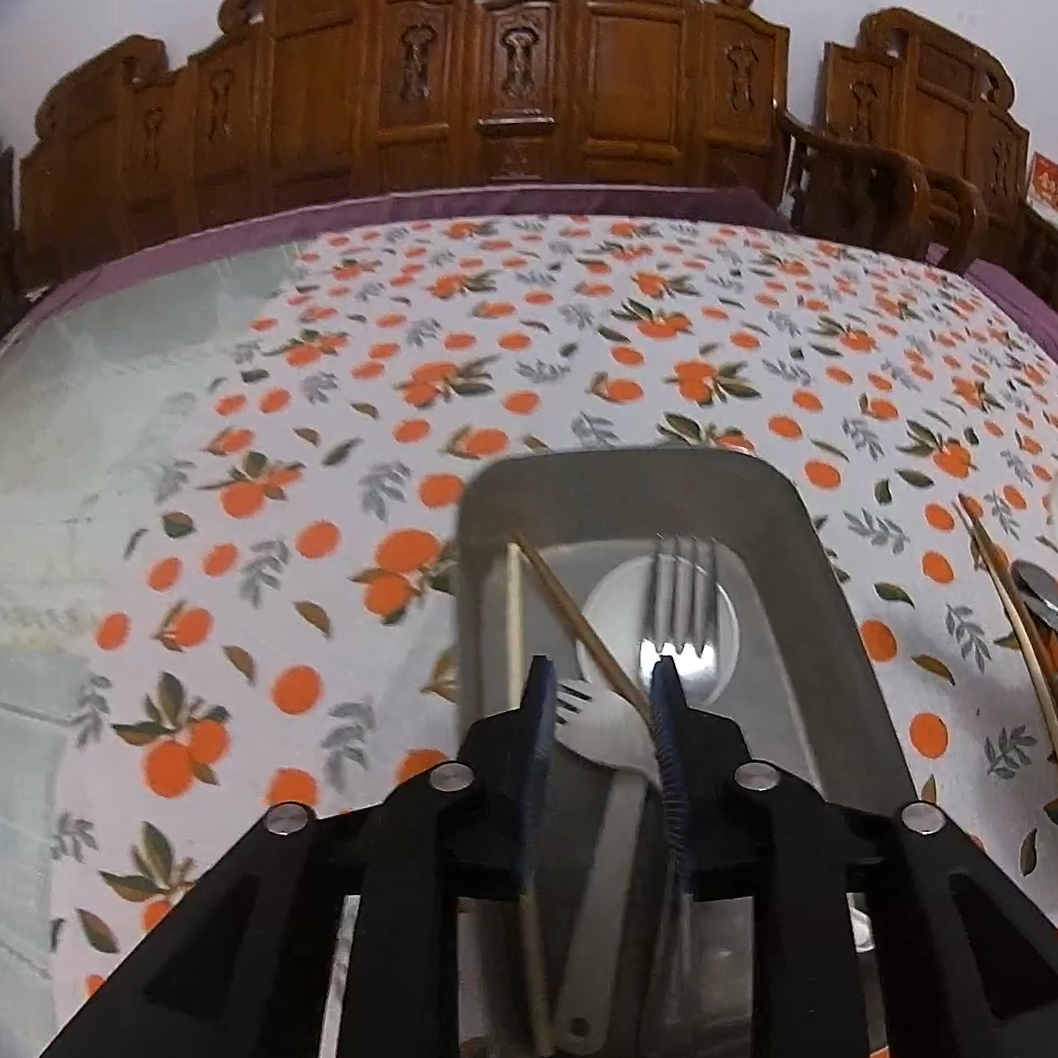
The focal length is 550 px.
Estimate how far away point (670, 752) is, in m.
0.093
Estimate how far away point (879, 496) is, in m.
0.276
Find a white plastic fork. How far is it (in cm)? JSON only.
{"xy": [598, 724], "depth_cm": 16.6}
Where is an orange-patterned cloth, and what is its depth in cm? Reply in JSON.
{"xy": [272, 655], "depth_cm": 18.9}
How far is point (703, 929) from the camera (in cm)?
14.0
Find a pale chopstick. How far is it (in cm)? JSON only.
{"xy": [1029, 639], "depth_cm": 21.7}
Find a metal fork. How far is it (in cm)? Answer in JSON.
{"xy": [682, 588], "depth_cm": 18.7}
